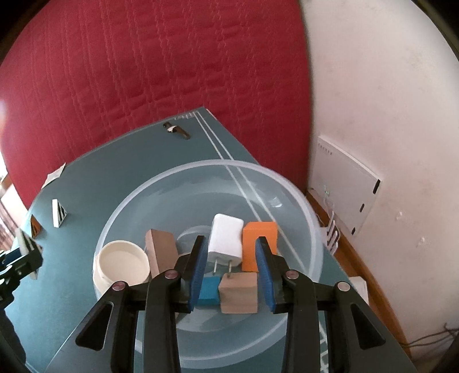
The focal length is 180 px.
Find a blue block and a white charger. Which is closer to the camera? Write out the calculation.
Blue block: pixel (209, 290), depth ≈ 12.4 cm
White charger: pixel (225, 240), depth ≈ 15.0 cm
Comparison: 12.4 < 15.0
Closer: blue block
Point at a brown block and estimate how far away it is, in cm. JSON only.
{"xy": [161, 250], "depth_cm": 15.1}
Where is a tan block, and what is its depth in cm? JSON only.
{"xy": [238, 293], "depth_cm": 12.2}
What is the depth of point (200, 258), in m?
0.10
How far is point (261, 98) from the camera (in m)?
0.63
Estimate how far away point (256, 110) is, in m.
0.65
